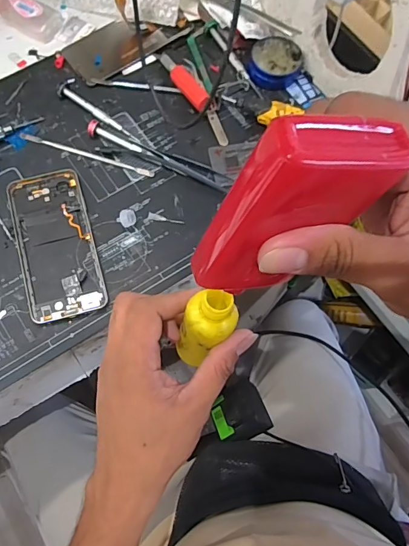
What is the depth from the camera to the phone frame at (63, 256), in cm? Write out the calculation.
Edges: (40, 175), (71, 318)
Actual span parallel to the image plane: about 15.3 cm
Span in the image = sqrt((71 - 40)^2 + (318 - 175)^2) = 146 px
Focal length: about 410 px
Depth = focal length * actual span / span in the image = 410 * 15.3 / 146 = 43.0 cm
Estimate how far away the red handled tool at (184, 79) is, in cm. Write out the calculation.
Edges: (161, 54), (206, 107)
Actual span parallel to the image plane: about 8.1 cm
Span in the image = sqrt((206 - 161)^2 + (107 - 54)^2) = 70 px
Depth = focal length * actual span / span in the image = 410 * 8.1 / 70 = 47.4 cm
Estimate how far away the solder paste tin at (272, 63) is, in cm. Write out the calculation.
Edges: (247, 63), (303, 63)
Actual span parallel to the image plane: about 6.8 cm
Span in the image = 303 - 247 = 56 px
Depth = focal length * actual span / span in the image = 410 * 6.8 / 56 = 49.8 cm
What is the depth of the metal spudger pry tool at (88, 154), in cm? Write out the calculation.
Edges: (20, 136), (154, 175)
Actual span parallel to the image plane: about 15.9 cm
Span in the image = sqrt((154 - 20)^2 + (175 - 136)^2) = 140 px
Depth = focal length * actual span / span in the image = 410 * 15.9 / 140 = 46.6 cm
